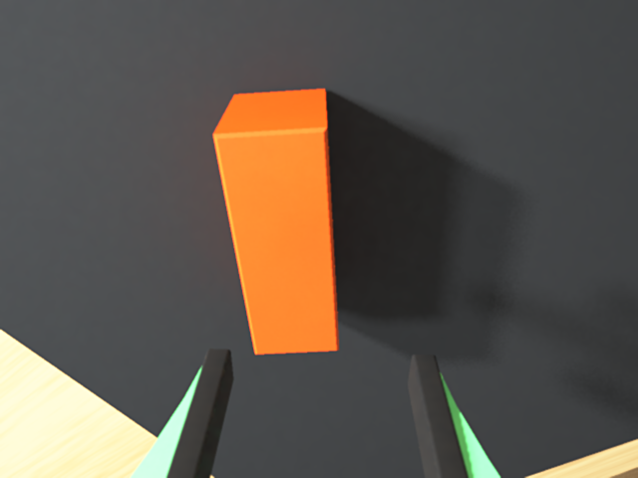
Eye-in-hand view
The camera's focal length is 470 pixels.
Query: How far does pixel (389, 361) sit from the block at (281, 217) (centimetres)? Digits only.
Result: 10.3
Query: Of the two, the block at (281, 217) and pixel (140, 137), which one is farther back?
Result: pixel (140, 137)
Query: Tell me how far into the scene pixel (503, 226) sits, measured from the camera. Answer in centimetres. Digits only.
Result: 15.9
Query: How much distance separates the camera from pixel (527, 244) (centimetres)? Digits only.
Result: 16.3
